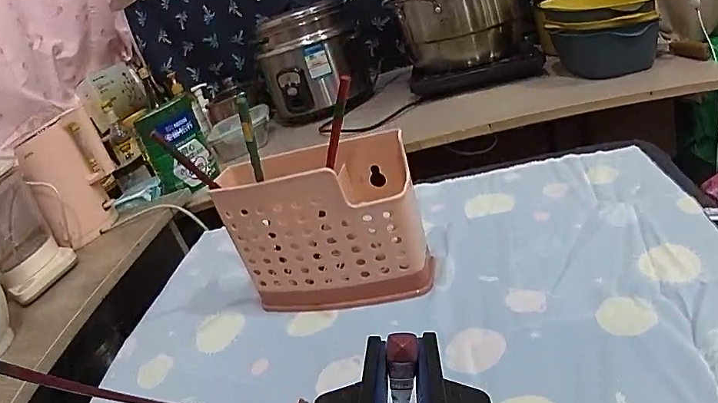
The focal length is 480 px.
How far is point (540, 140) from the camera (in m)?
0.843
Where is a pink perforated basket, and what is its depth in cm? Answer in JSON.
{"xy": [321, 239], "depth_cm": 42.9}
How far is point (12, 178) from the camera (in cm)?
69.5
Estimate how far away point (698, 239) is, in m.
0.390
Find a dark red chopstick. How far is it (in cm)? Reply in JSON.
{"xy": [343, 90], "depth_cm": 35.4}
